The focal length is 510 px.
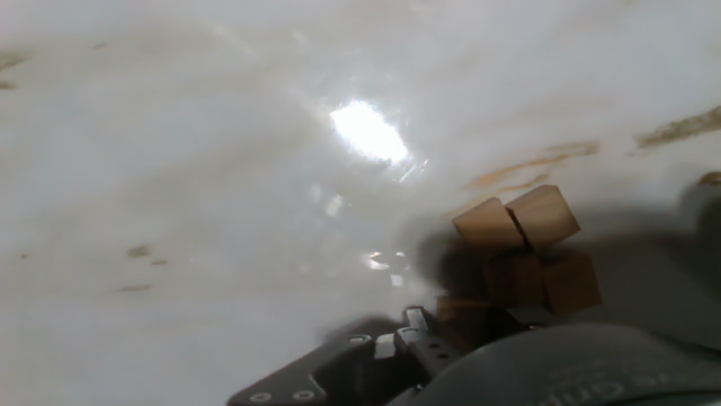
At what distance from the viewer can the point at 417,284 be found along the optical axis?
223 millimetres

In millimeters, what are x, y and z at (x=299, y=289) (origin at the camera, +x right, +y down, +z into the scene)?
(-31, 38, 227)

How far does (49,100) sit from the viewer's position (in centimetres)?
23.3

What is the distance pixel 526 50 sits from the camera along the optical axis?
21.6cm

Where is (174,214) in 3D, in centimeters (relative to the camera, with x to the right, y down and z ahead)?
(-8.7, 0.4, 23.0)

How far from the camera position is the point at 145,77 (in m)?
0.229

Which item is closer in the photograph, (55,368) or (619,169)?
(619,169)

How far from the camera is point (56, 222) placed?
0.769ft

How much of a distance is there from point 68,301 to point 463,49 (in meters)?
0.211

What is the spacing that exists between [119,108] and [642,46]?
0.228 m

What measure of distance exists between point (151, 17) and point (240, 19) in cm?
4.0

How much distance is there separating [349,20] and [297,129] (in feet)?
0.170

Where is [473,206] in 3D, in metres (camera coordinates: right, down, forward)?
(0.046, 0.001, 0.220)

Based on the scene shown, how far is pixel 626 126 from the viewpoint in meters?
0.214

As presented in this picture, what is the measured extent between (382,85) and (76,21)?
0.464ft

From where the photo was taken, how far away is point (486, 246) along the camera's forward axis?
20.2cm

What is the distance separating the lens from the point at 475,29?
0.218 metres

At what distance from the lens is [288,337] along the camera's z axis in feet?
0.749

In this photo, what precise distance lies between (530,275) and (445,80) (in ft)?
0.291
